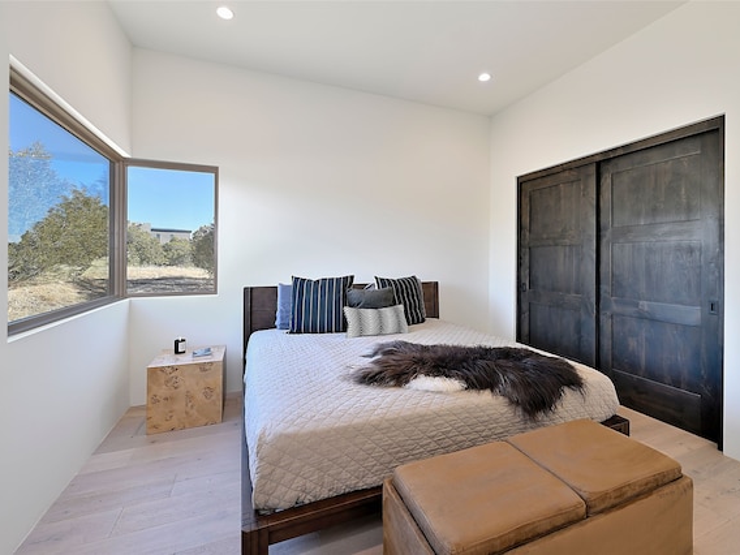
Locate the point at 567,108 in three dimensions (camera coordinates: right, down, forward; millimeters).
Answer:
(1848, -1575, 3197)

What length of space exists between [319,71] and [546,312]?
3224 millimetres

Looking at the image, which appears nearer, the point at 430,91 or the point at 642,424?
the point at 642,424

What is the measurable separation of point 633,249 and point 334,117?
2.91m

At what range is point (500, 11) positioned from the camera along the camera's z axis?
7.83ft

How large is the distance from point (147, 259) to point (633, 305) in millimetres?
4004

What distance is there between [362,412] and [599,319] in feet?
8.60

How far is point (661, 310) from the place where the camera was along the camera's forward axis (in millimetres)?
2542

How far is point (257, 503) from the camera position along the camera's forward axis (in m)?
1.25

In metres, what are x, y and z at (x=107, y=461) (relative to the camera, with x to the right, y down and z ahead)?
(-1.54, 1.09, 2.12)

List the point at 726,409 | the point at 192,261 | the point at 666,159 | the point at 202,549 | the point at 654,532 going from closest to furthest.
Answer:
the point at 654,532, the point at 202,549, the point at 726,409, the point at 666,159, the point at 192,261

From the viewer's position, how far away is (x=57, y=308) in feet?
6.60

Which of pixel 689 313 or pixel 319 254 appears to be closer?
pixel 689 313

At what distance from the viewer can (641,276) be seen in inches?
105

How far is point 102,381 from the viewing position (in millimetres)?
2395

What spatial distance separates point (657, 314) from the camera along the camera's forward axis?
2571 millimetres

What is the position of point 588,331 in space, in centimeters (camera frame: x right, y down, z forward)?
(200, 50, 313)

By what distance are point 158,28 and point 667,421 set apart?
4.77 m

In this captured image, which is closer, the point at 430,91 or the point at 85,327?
the point at 85,327

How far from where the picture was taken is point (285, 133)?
331cm

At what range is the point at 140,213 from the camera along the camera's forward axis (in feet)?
9.77

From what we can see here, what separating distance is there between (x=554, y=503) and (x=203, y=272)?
3025 millimetres

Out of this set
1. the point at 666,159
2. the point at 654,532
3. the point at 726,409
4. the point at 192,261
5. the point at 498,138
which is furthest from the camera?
the point at 498,138
